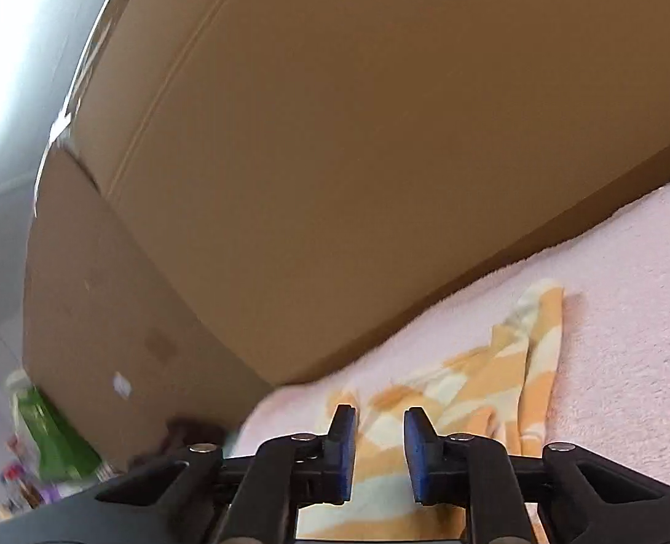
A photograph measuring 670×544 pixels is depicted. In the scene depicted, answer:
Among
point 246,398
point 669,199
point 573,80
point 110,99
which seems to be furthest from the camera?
point 246,398

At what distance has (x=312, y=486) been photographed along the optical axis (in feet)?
0.300

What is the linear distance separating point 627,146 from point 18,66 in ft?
5.701

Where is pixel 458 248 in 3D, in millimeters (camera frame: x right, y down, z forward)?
(116, -23, 426)

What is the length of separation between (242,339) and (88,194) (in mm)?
314

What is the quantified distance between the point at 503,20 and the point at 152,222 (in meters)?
0.468

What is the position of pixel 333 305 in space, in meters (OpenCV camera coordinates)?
(-0.002, 0.038, 0.526)

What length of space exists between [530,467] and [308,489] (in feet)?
0.154

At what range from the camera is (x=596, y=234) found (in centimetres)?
31.5

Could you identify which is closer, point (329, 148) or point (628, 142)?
point (628, 142)

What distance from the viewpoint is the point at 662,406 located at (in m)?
0.144

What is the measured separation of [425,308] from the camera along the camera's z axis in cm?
48.2

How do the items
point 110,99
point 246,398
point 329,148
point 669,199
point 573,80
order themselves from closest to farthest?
point 669,199 < point 573,80 < point 329,148 < point 110,99 < point 246,398

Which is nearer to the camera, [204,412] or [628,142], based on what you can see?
[628,142]

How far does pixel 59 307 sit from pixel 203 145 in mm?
554

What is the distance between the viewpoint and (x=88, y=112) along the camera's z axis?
0.519 m

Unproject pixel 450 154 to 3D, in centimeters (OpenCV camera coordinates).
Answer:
(9.7, -10.2, 37.8)

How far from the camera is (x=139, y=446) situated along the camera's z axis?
0.963 m

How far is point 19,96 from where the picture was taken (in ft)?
4.270

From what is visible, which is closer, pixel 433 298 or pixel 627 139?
pixel 627 139

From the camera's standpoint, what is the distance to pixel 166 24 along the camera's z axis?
0.418 m

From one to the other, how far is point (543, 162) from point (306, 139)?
0.216 meters

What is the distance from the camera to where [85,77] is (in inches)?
19.43
